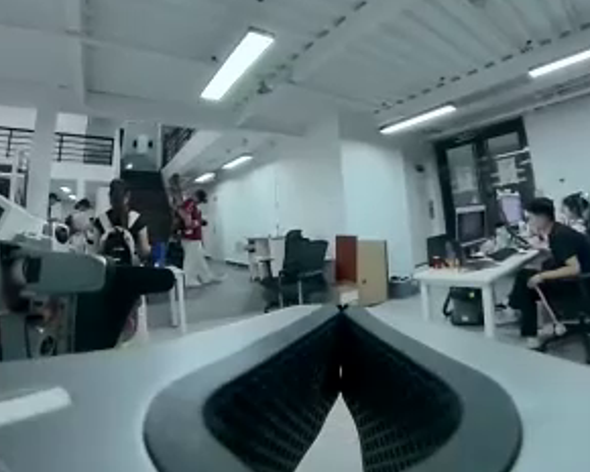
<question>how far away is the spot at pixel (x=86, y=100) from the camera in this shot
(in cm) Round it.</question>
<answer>338 cm</answer>
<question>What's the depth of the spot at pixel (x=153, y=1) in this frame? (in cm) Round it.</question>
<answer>189 cm</answer>
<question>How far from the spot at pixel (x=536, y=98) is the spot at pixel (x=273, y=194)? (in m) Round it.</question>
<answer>4.70 m</answer>
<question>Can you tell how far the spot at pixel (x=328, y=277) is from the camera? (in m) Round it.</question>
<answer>4.43 m</answer>
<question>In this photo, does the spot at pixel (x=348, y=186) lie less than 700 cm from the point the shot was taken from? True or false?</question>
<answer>true</answer>
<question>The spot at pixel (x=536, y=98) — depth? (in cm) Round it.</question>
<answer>342 cm</answer>
